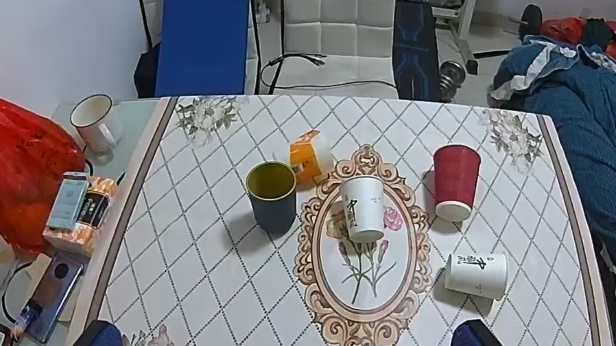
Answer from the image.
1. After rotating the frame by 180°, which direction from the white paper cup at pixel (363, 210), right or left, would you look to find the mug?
right
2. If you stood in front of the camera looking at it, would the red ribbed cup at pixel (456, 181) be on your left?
yes
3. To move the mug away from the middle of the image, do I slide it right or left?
left
